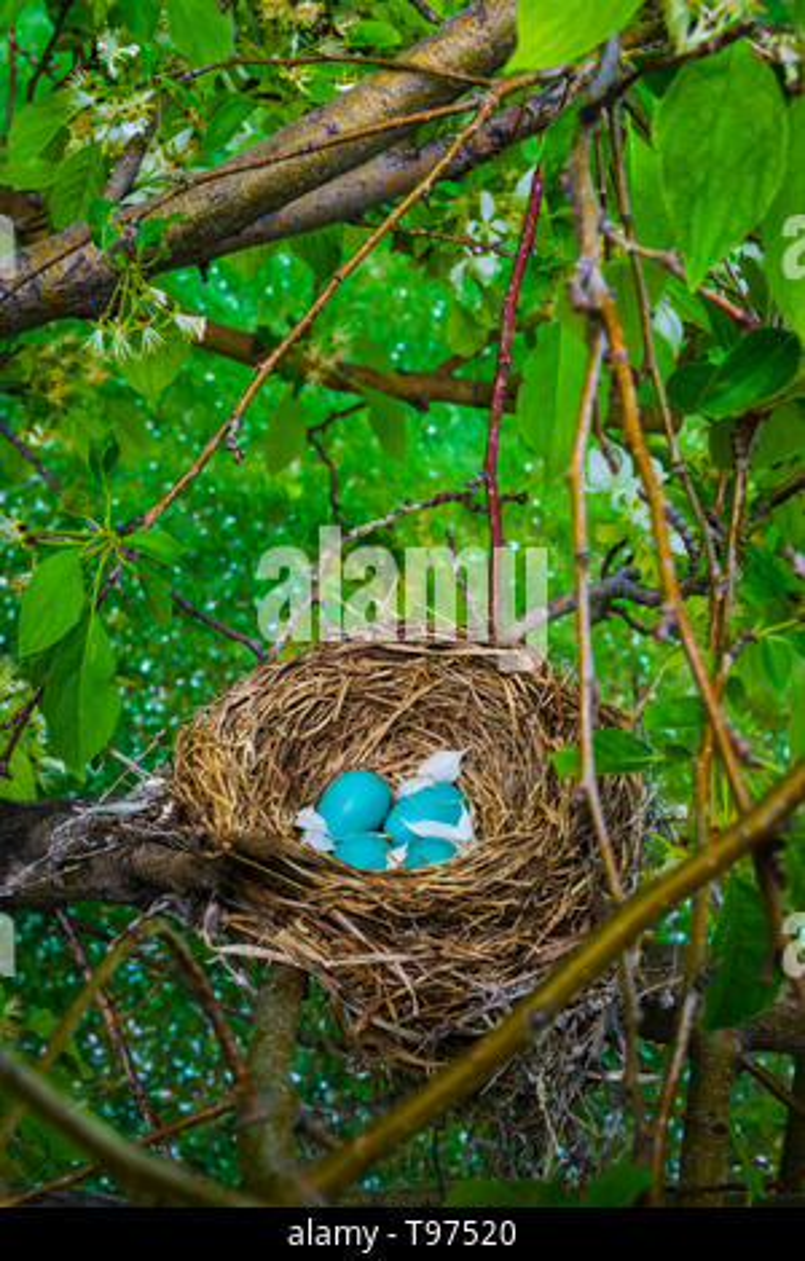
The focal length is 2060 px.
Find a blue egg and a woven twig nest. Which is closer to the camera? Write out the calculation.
Blue egg: at (425, 811), depth ≈ 70.5 cm
Woven twig nest: at (422, 913), depth ≈ 59.7 cm
Comparison: 59.7 < 70.5
Closer: woven twig nest
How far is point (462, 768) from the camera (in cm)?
73.8
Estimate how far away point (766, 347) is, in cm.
44.2
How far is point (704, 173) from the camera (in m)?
0.398
